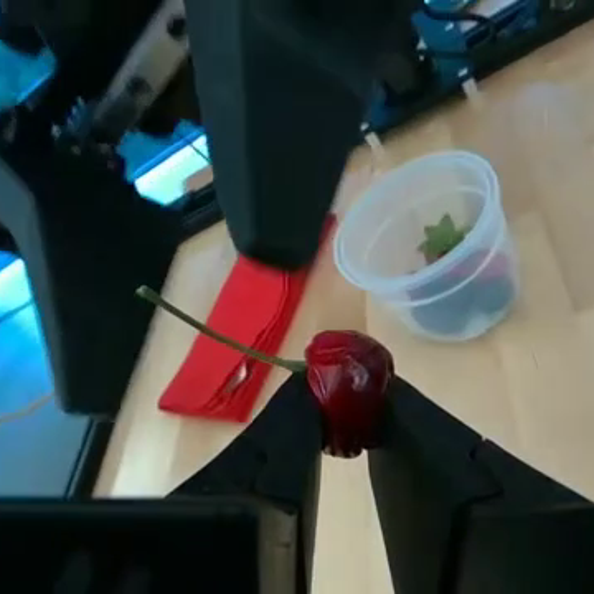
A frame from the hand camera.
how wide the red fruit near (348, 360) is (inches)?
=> 0.5in.
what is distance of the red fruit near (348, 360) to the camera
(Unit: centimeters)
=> 9.4cm.
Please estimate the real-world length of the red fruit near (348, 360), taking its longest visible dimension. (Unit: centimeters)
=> 2.2cm.
